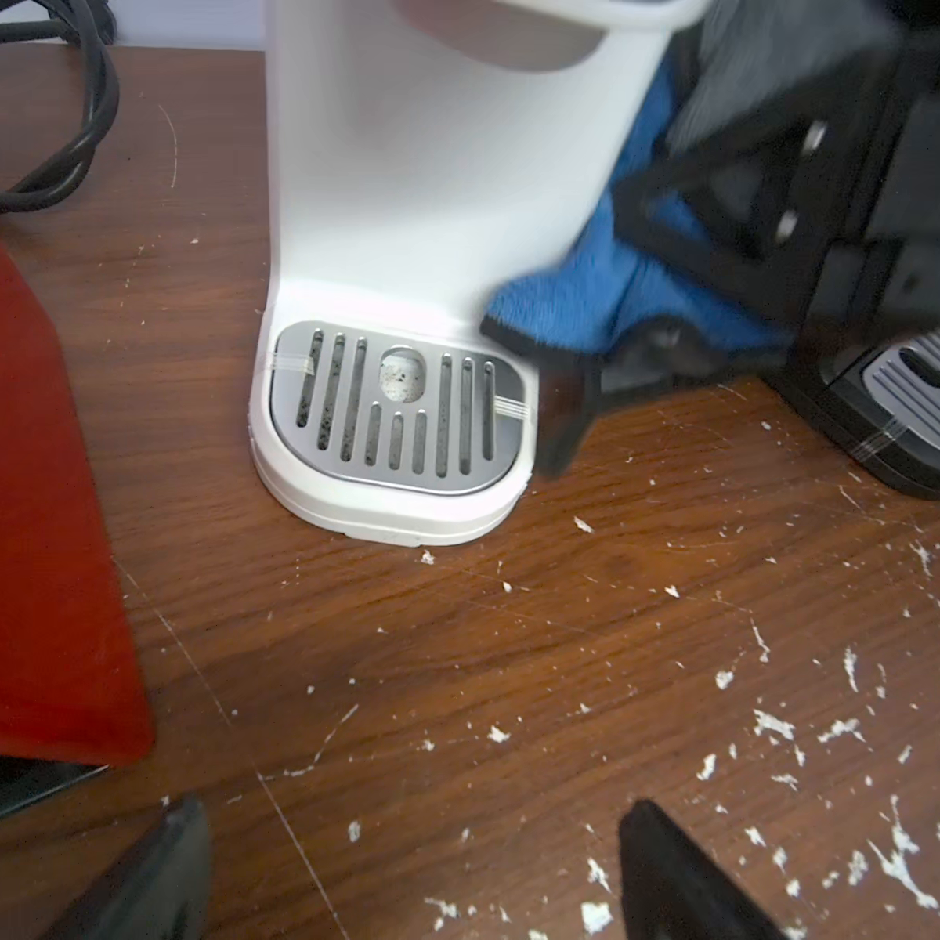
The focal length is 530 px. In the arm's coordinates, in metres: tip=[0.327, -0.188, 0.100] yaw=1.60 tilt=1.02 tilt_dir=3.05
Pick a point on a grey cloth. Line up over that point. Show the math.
Grey cloth: at (771, 44)
Going straight down, the gripper lands at: (356, 807)
Error right in the image: about 0.096 m
Error up in the image: about 0.176 m
Image right, in the arm's axes = (cos(yaw), sin(yaw)) = (cos(1.60), sin(1.60)) = (-0.029, 1.000)
Image up, in the arm's axes = (-sin(yaw), cos(yaw)) = (-1.000, -0.029)
Move = error right * image right + error up * image up = 0.096 * (-0.029, 1.000) + 0.176 * (-1.000, -0.029) = (-0.179, 0.091) m
New position = tip + move = (0.327, -0.188) + (-0.179, 0.091) = (0.148, -0.097) m
Distance to move = sqrt((-0.179)^2 + 0.091^2) = 0.201 m
Lined up already (within 0.02 m)? 0.201 >= 0.02, so no
